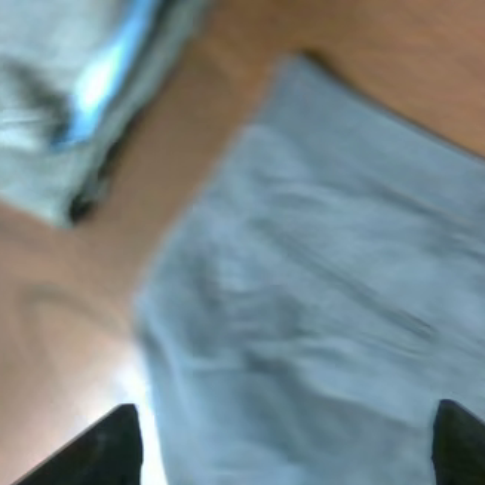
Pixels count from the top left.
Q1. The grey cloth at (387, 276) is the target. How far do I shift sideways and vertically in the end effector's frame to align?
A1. 6.3 centimeters right, 5.9 centimeters down

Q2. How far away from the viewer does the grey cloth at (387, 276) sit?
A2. approximately 29.7 centimeters

